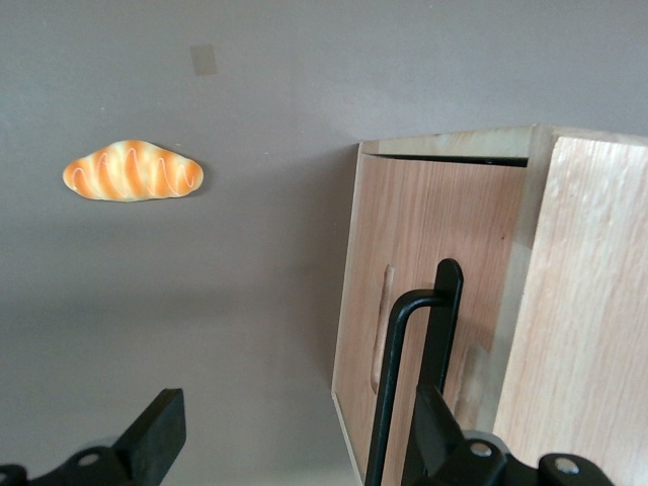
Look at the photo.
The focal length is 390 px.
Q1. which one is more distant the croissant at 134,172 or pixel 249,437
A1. Pixel 249,437

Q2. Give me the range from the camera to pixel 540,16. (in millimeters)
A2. 469 millimeters

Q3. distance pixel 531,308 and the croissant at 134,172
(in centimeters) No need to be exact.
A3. 38 centimeters

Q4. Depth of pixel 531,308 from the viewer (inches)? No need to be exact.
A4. 7 inches

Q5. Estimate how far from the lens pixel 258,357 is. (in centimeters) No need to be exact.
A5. 51 centimeters

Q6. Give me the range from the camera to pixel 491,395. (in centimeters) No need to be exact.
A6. 19 centimeters

